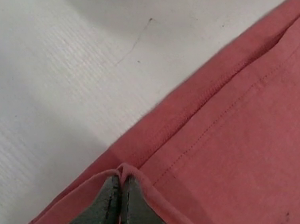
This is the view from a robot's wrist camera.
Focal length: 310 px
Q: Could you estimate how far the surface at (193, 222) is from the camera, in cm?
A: Roughly 20.7 cm.
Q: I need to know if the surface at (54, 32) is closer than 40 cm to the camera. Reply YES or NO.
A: YES
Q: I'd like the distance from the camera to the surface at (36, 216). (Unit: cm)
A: It's 19.0 cm away.
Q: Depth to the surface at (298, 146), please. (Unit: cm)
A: The camera is 22.2 cm from the surface at (298, 146).
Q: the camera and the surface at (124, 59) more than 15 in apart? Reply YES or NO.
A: NO
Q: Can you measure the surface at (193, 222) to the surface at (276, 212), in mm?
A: That's roughly 62 mm.
